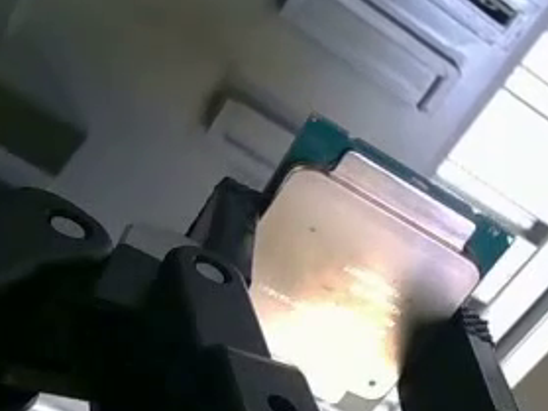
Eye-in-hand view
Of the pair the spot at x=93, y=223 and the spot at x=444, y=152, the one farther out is the spot at x=444, y=152.
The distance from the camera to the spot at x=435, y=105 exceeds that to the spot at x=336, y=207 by 12.3 centimeters.
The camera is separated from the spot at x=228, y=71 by 26.3 centimeters.
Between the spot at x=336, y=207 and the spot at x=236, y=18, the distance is 13.7 centimeters.
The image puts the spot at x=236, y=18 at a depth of 25.6 centimeters.
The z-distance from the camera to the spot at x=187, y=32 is 25.8 centimeters.
